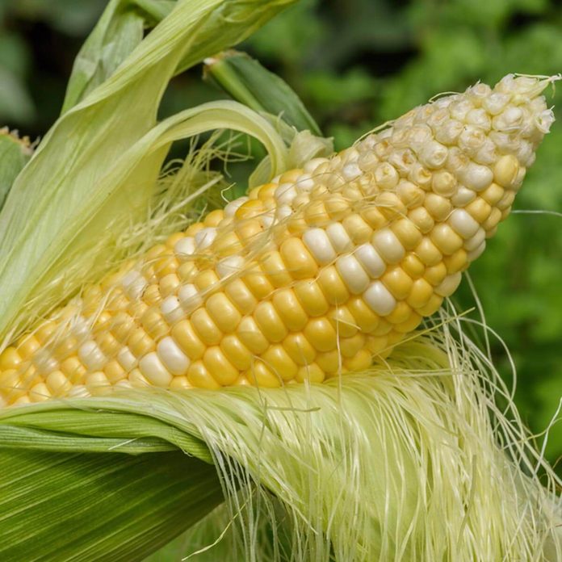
[request] distance from camera to the green husk leaf at (258,89) (inches)? A rough figure will do.
[reply] ~16 in
[request] Work out how far the white kernel at (172,356) is from the camera's viewpoint. In inches, please. A rough figure will do.
[reply] ~13 in
[request] Please tell me the depth of pixel (112,316) as seen from the camera. In inches, please. A rough figure will do.
[reply] ~13 in
[request] How far away does pixel (307,469) sit from the point where this was shot (inches)? A rough figure will do.
[reply] ~12 in
